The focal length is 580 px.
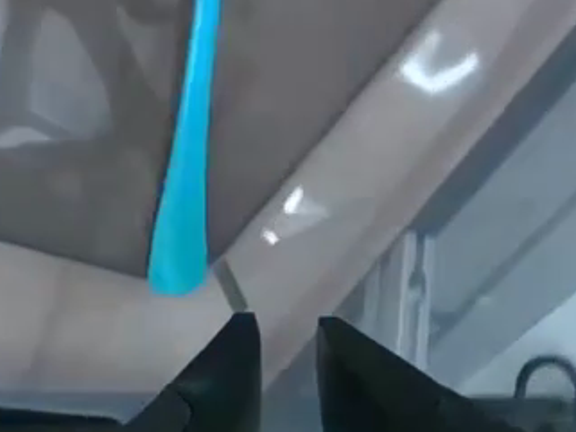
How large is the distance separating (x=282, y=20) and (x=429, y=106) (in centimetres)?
6.5

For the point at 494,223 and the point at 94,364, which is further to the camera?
the point at 494,223

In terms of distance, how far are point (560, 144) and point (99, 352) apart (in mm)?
195

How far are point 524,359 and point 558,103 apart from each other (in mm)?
223

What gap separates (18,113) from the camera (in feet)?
0.46

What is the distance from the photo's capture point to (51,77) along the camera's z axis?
13.7 cm

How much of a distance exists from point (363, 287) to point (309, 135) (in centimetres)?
8.8

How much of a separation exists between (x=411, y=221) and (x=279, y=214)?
0.06 m

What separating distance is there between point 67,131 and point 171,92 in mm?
29

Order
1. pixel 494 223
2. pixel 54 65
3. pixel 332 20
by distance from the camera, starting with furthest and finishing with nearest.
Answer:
pixel 494 223 > pixel 332 20 > pixel 54 65

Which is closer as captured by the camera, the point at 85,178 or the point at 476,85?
the point at 85,178

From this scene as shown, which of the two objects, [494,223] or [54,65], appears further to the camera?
[494,223]

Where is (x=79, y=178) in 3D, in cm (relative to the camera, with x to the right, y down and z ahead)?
(-5.8, -1.1, 15.9)

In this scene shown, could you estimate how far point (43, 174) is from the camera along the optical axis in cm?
15.4

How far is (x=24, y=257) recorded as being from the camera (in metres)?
0.17

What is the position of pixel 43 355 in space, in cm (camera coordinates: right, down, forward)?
(-8.8, 5.0, 20.1)

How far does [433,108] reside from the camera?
7.67 inches

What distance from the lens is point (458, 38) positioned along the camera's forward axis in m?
0.18

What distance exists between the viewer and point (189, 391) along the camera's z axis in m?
0.07

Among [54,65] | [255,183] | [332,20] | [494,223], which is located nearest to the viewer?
[54,65]

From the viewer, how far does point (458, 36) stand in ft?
0.59

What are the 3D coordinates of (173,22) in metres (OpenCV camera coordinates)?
(-0.028, -0.047, 0.140)

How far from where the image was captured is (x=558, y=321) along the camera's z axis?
36.3cm
